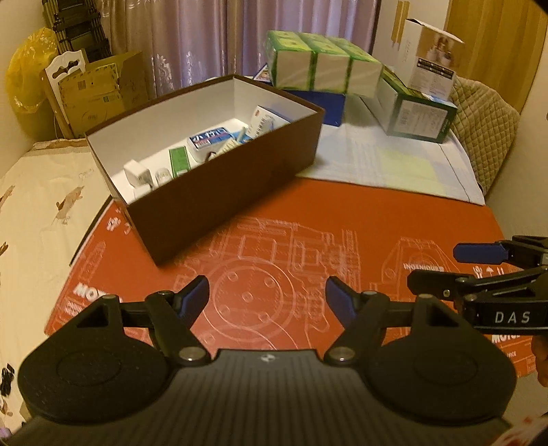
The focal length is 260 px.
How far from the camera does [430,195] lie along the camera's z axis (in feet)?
1.453

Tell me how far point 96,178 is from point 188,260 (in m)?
0.780

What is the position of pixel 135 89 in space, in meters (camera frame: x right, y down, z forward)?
(-0.658, -0.638, 1.031)

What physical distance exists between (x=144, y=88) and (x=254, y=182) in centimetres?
115.6

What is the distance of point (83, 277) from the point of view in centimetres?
28.9

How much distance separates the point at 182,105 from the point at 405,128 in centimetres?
53.3

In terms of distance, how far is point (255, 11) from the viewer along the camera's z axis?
3.683 feet

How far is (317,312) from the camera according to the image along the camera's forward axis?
0.289m

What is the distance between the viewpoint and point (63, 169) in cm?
86.1

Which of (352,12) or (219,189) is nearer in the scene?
(219,189)

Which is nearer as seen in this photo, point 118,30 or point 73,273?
point 73,273

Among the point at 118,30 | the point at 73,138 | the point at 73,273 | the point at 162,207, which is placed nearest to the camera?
the point at 162,207

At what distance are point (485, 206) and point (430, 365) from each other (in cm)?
61.2

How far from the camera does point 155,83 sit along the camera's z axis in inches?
60.82

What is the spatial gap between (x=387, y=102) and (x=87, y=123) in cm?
131.1

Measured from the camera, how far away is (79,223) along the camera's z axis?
26.89 inches

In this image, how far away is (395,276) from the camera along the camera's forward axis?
12.78 inches

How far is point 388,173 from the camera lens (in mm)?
475

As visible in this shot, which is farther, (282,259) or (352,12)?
(352,12)

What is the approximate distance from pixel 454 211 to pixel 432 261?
0.525ft

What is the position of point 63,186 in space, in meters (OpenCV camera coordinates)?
(-0.836, -0.127, 0.793)

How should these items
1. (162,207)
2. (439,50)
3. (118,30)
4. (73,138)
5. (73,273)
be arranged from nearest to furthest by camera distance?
(162,207), (73,273), (439,50), (73,138), (118,30)

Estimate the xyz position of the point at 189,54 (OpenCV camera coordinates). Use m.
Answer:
(-0.522, -1.084, 1.383)
